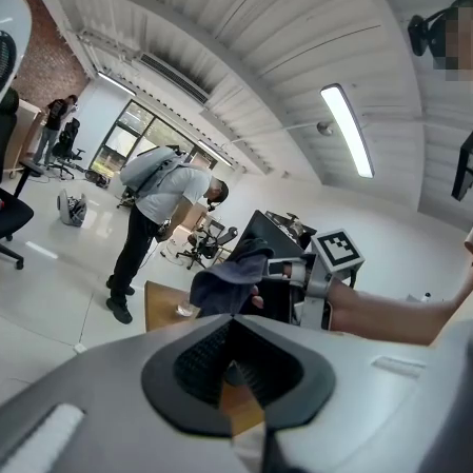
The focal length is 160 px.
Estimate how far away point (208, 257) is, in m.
2.864
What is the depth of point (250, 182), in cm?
459.8
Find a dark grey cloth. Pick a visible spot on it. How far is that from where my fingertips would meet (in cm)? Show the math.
Where the fingertips would meet: pixel (236, 311), depth ~ 11.0 cm
Dark grey cloth: pixel (221, 287), depth ~ 21.6 cm
Ahead = object depth - fingertip depth = 21.6 - 11.0 = 10.6 cm
Right of the fingertips ~ -1.3 cm
Down from the fingertips ~ 1.5 cm
Total distance = sqrt(ahead**2 + right**2 + down**2) = sqrt(10.6**2 + (-1.3)**2 + 1.5**2) = 10.8 cm
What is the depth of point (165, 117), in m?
3.971
